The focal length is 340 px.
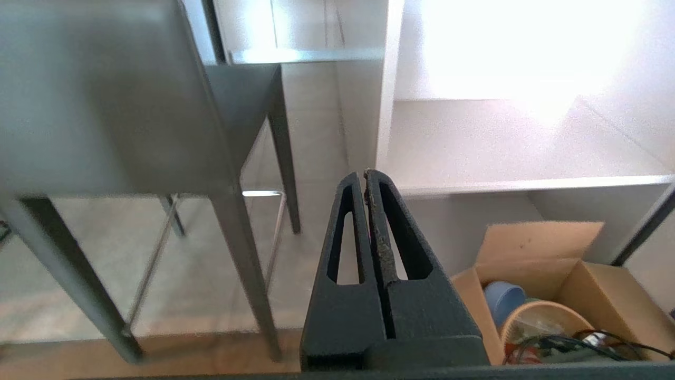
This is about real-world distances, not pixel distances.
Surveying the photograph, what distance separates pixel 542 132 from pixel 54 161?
33.88 inches

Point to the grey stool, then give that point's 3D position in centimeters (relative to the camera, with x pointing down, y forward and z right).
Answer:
(105,100), at (-10.4, 38.3, -26.6)

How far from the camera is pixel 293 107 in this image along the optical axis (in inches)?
70.98

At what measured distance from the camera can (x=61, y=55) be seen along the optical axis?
35.0cm

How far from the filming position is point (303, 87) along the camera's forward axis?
1.989m

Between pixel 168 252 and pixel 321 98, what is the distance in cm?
115.8

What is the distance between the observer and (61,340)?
0.864 m

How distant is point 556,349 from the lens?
684 mm

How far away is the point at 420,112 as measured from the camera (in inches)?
31.27

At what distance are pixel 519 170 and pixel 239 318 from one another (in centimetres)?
76.5

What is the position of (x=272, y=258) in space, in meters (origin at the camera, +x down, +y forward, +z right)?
(0.209, 1.046, -0.205)

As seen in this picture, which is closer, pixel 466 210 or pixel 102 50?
pixel 102 50

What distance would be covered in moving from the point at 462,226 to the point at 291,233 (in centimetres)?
54.2

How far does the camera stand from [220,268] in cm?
102.9

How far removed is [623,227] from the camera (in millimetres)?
735

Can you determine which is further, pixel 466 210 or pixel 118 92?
pixel 466 210

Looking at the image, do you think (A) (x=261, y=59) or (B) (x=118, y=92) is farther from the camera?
(A) (x=261, y=59)

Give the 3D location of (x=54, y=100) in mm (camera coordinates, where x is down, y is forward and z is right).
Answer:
(-104, 384, -326)
